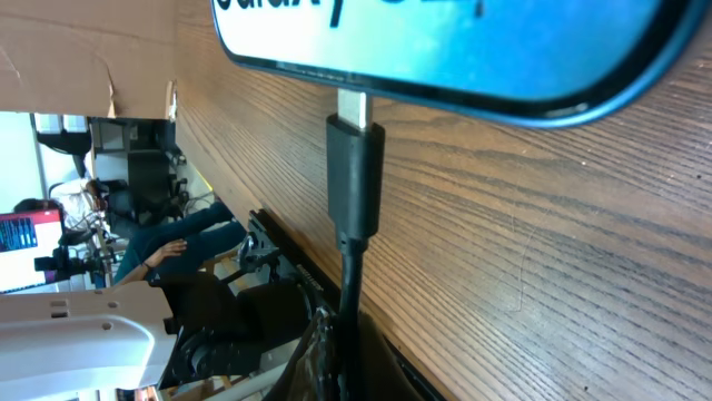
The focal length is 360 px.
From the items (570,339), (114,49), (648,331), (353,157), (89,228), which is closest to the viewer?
(353,157)

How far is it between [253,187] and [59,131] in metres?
0.876

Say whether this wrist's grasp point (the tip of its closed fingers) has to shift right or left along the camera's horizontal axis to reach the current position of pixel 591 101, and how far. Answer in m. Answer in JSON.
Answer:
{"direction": "right", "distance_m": 0.019}

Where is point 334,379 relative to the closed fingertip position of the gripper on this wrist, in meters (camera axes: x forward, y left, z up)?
(-0.031, 0.003, 0.003)

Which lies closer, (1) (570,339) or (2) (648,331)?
(2) (648,331)

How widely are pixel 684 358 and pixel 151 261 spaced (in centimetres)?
173.9

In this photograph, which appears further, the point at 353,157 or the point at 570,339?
the point at 570,339

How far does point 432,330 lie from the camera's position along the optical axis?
28.6 cm

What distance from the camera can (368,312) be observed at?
1.120 ft

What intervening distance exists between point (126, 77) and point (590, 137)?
731 mm

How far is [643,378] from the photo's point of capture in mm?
183

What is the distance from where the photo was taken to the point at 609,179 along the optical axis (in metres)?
0.185

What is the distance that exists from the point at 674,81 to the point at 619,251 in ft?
0.274

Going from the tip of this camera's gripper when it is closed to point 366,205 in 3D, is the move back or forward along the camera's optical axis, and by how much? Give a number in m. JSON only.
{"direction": "back", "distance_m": 0.020}

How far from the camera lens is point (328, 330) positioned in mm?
80

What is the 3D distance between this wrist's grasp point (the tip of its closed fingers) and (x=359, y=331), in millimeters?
16

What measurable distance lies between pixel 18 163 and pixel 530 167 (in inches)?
148.61

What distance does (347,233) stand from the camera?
79mm

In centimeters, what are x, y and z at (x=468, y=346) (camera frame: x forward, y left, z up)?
(26.1, -8.4, -10.7)

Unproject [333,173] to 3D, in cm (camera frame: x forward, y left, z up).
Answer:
(7.6, 0.4, 0.5)

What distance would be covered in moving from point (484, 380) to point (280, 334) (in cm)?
17.8

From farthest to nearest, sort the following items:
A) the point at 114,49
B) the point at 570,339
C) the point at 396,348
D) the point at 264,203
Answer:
the point at 114,49
the point at 264,203
the point at 396,348
the point at 570,339

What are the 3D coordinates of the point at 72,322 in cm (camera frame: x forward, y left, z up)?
(22.5, 17.6, -7.8)

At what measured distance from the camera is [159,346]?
0.254m

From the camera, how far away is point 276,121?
433 mm

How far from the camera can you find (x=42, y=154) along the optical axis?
288.8 centimetres

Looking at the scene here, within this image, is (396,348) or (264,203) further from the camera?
(264,203)
